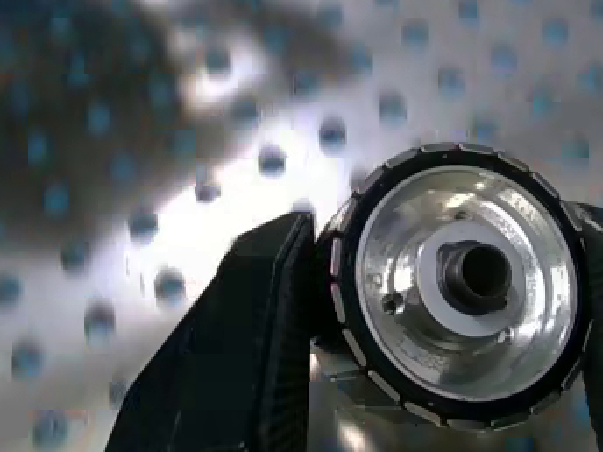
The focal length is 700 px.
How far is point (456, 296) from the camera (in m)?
0.091
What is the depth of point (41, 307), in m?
0.137
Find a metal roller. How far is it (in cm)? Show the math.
Location: (461, 286)
Opposite edges: (452, 424), (460, 144)
Span in the image = √((460 - 452)² + (424 - 144)²) = 280 px
Actual span ≈ 3.8 cm
Distance from the camera = focal length × actual span / span in the image = 700 × 3.8 / 280 = 9.5 cm
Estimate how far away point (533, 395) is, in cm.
8.8
